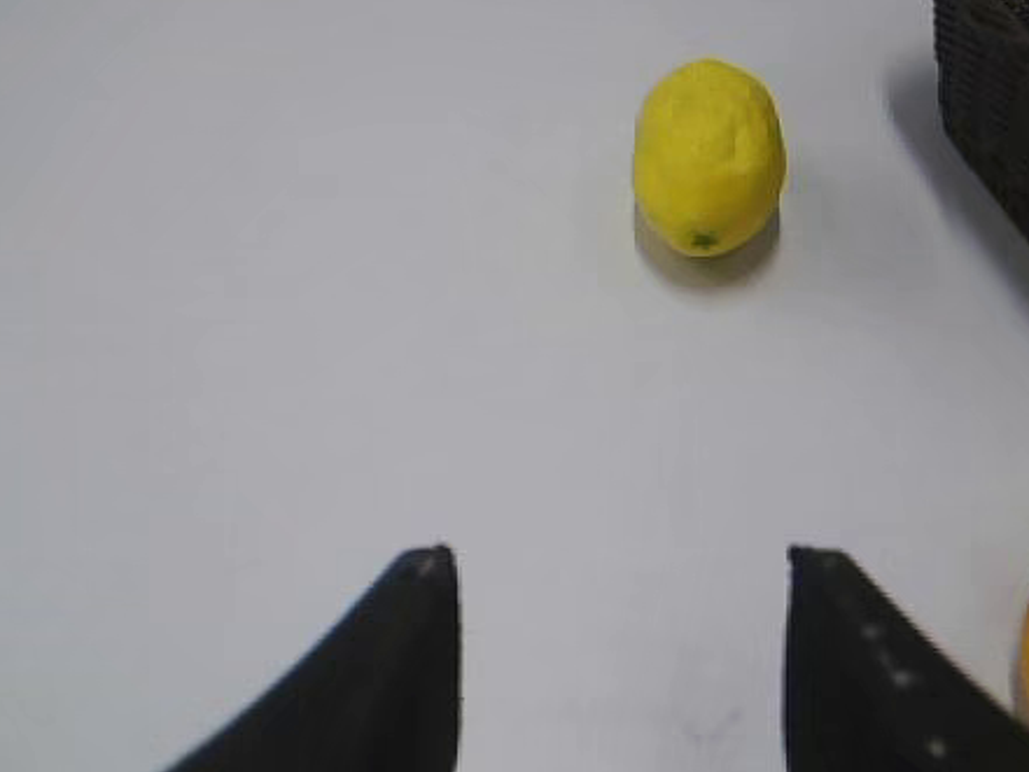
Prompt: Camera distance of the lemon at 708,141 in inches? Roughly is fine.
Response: 16

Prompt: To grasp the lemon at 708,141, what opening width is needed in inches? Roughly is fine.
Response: 2

